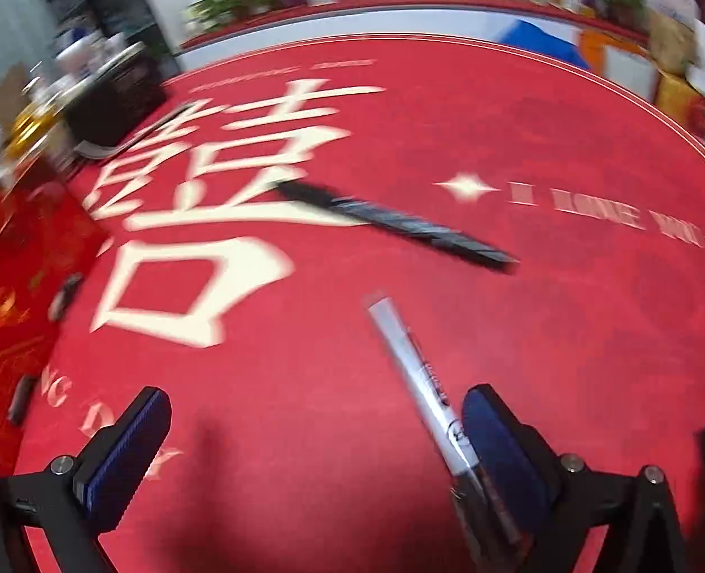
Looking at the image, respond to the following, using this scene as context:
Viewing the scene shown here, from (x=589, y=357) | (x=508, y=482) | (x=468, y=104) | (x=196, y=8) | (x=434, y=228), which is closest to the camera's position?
(x=508, y=482)

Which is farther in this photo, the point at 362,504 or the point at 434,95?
the point at 434,95

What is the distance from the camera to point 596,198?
16.8 cm

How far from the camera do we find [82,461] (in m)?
0.06

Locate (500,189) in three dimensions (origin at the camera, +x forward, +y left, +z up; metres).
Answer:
(0.178, -0.085, 0.054)

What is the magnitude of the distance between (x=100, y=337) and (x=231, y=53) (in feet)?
6.09

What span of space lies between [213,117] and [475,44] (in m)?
0.33

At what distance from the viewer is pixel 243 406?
0.12 metres

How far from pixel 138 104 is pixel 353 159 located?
342 mm

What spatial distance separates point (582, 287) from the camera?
0.14m

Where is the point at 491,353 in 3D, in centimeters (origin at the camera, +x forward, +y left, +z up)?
(12.6, -5.5, -2.6)

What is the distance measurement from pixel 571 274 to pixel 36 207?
11.81 inches

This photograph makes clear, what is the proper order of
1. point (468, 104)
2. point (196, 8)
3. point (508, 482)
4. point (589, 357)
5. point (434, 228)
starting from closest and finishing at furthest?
point (508, 482) → point (589, 357) → point (434, 228) → point (468, 104) → point (196, 8)

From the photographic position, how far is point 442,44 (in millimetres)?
344

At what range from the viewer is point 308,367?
133 mm

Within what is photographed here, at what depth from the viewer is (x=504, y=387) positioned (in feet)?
0.39

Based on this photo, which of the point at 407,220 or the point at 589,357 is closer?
the point at 589,357

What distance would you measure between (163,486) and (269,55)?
19.61 inches

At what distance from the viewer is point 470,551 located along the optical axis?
3.33 inches

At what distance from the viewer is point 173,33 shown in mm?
1419

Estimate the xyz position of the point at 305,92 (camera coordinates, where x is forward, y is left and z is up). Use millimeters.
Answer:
(285, 39, 181)

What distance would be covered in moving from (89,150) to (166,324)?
0.980ft

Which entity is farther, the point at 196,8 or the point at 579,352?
the point at 196,8
